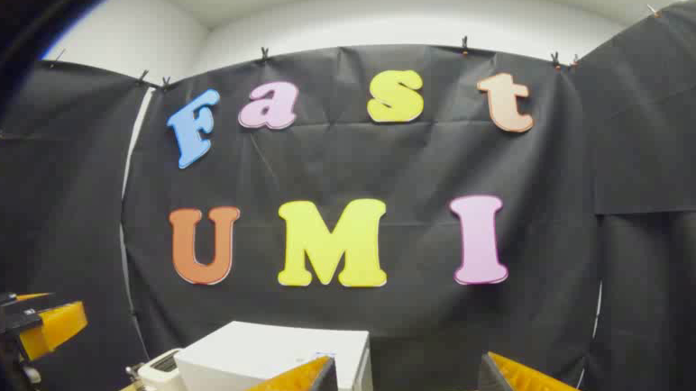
Is the camera closer to the surface at [176, 145] than to the surface at [421, 295]?
Answer:
nope
Which one is less deep in the scene, the surface at [312, 350] or the surface at [253, 265]? Reply in plain English.
Answer:
The surface at [312, 350] is nearer the lens.
Estimate the distance from the camera to the surface at [527, 240]. [inches] Reply in plain English.
Answer:
It's 31.6 inches away.
Estimate the real-world distance between the surface at [253, 265] and the surface at [421, 295]. [inches] Reply in plain English.
Answer:
22.4 inches
